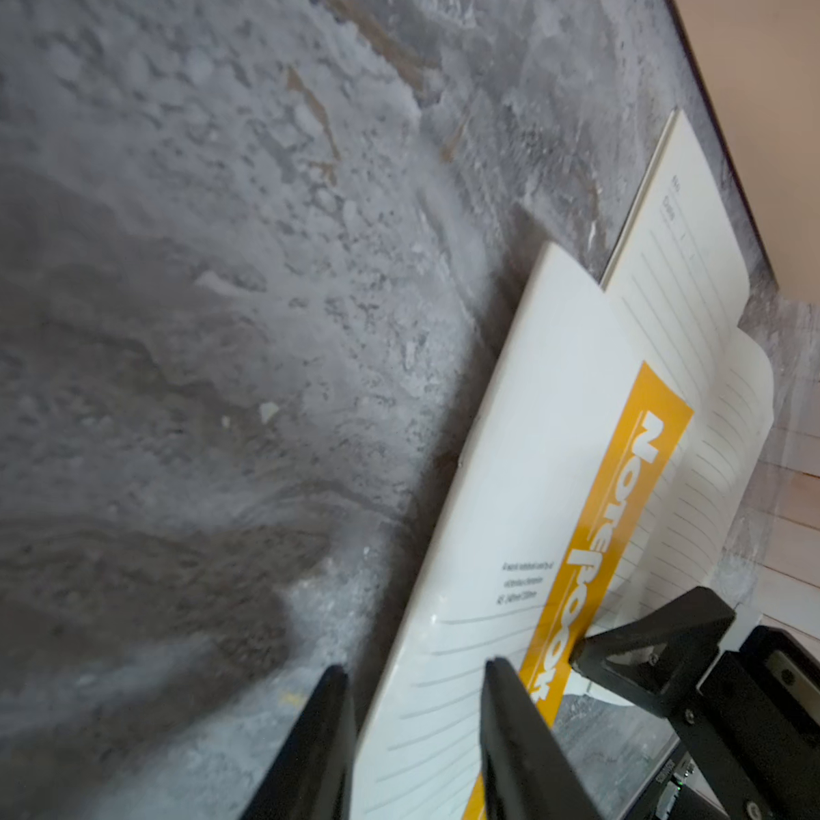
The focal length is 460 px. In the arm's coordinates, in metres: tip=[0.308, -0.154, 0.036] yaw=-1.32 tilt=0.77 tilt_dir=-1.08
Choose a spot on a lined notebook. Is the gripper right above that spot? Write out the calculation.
Lined notebook: pixel (623, 422)
Going straight down, the gripper lands at: (358, 624)
Error right in the picture ≈ 0.122 m
Error up in the picture ≈ 0.021 m
Picture right, in the arm's axes = (cos(yaw), sin(yaw)) = (cos(-1.32), sin(-1.32)) = (0.248, -0.969)
Picture up, in the arm's axes = (-sin(yaw), cos(yaw)) = (0.969, 0.248)
Move = error right · picture right + error up · picture up = 0.122 · (0.248, -0.969) + 0.021 · (0.969, 0.248) = (0.051, -0.113) m
Target = tip + move = (0.308, -0.154) + (0.051, -0.113) = (0.359, -0.267) m
Distance to move = √(0.051² + (-0.113)²) = 0.124 m
Lined up (within 0.02 m)? 0.124 ≥ 0.02, so no
